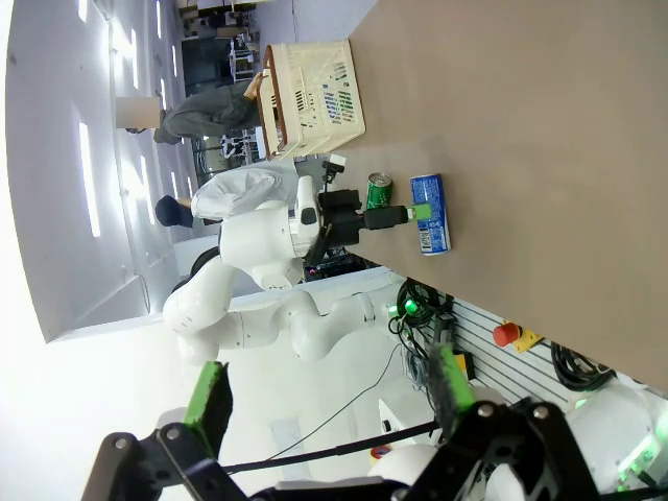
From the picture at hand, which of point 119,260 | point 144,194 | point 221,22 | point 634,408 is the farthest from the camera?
point 221,22

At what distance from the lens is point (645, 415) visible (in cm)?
36.0

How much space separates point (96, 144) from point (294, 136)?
290.4 centimetres

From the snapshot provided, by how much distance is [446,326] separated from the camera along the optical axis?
94.8 cm

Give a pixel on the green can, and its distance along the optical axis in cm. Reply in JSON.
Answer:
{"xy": [378, 194], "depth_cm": 81.8}

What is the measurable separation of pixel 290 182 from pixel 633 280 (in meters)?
1.77

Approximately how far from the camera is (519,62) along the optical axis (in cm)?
37.4

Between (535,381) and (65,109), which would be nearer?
(535,381)

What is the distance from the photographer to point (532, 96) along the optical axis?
1.224 ft

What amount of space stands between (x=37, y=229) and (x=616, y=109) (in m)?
2.61

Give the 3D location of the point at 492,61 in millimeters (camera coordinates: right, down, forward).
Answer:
(205, -257, 418)

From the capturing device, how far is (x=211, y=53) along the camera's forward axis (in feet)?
17.05

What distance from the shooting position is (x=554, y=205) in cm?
38.7

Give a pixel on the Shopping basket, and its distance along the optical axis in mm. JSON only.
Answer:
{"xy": [314, 88], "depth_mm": 844}

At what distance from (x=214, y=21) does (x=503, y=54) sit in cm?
605.4

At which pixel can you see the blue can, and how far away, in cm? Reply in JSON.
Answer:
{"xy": [431, 236], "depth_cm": 61.9}

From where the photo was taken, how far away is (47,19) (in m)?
1.81

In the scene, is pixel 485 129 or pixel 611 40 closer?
pixel 611 40

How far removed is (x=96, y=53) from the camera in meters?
2.75

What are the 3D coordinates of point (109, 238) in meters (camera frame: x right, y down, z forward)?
(-1.957, -0.175, 2.891)
